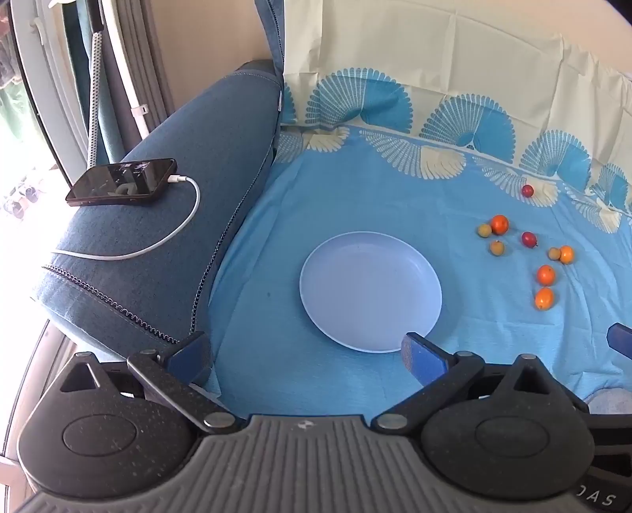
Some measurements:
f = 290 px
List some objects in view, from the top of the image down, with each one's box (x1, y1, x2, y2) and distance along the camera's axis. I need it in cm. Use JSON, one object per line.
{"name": "black smartphone", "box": [66, 159, 177, 206], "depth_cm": 29.9}
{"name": "red cherry tomato", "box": [521, 184, 534, 198], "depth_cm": 53.4}
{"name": "orange tomato", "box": [489, 215, 509, 235], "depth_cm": 46.2}
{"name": "small yellow-green fruit", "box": [477, 223, 492, 238], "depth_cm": 46.5}
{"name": "light blue plate", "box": [299, 232, 442, 353], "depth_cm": 40.1}
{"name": "red cherry tomato", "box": [521, 232, 537, 248], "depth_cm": 44.6}
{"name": "small yellow-green fruit", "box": [489, 240, 505, 256], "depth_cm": 43.6}
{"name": "small yellow-green fruit", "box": [548, 247, 561, 261], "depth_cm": 42.9}
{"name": "orange tomato", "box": [536, 265, 556, 286], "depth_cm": 39.0}
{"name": "orange tomato", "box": [534, 287, 555, 310], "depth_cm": 36.1}

